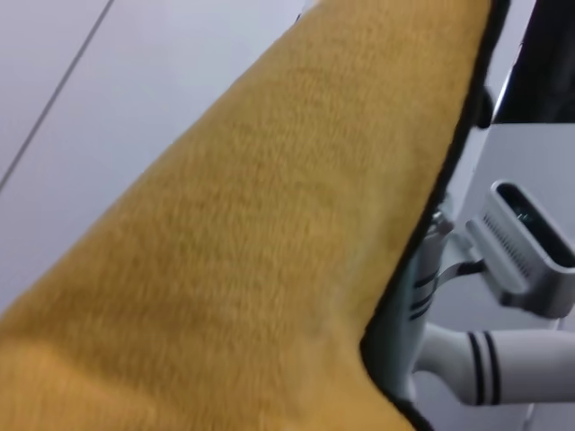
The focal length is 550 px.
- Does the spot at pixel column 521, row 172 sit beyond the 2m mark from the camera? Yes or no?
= No.
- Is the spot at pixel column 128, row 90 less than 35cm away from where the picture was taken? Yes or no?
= No.
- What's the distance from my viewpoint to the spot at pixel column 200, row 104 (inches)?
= 31.6
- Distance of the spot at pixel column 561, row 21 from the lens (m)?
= 3.495
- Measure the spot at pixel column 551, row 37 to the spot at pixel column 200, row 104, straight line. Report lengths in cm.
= 365.0
